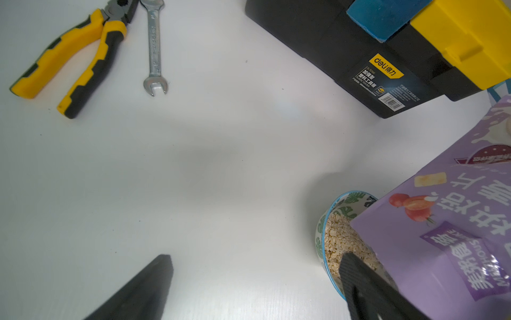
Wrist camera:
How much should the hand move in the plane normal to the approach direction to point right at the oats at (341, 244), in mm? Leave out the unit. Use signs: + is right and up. [112, -108]
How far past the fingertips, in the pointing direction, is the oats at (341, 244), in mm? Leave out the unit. 98
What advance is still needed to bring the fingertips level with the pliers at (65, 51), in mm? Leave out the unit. 158
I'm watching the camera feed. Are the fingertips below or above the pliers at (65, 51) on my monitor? below
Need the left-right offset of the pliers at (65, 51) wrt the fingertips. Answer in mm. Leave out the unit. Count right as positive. -204
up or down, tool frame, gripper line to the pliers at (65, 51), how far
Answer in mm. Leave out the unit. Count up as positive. 99
